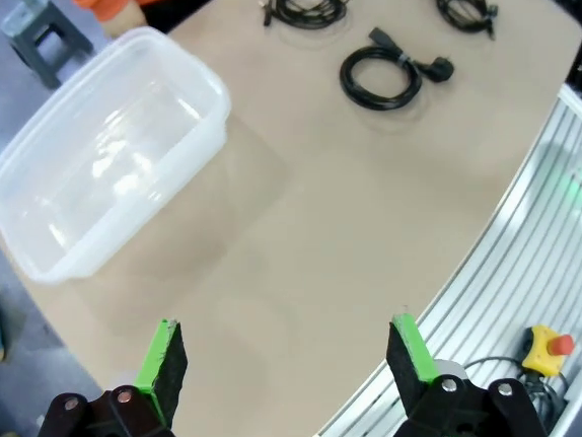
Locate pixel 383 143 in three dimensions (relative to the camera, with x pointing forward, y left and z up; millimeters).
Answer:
(514, -134, 109)

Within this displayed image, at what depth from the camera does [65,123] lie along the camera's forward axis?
44.8 centimetres

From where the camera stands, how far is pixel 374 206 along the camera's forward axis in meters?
0.49

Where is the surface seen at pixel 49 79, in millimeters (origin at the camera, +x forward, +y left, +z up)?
(1514, 1240, 727)

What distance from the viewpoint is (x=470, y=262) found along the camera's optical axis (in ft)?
2.02

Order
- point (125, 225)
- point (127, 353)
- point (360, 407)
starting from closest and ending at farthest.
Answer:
point (125, 225) < point (127, 353) < point (360, 407)

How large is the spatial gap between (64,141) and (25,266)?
20.8cm

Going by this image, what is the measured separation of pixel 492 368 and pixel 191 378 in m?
0.52

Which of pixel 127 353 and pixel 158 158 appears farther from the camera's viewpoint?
pixel 158 158

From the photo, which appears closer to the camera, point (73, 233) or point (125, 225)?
point (125, 225)

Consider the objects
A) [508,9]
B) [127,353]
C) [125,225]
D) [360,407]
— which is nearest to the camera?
[125,225]

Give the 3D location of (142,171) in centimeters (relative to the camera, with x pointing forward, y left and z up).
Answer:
(49.6, 21.2, 6.8)

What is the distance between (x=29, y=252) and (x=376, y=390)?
0.57 metres

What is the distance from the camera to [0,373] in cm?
121.6

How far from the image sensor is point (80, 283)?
18.26 inches

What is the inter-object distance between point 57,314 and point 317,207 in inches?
16.17

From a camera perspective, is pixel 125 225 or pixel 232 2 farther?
pixel 232 2

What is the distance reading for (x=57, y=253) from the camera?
0.45 metres

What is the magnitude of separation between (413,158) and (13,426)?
191.4 centimetres

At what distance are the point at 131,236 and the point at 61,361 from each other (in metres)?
1.22

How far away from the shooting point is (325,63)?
55.0 cm

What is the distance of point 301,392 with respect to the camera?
43.0cm

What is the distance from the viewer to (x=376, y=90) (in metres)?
0.54
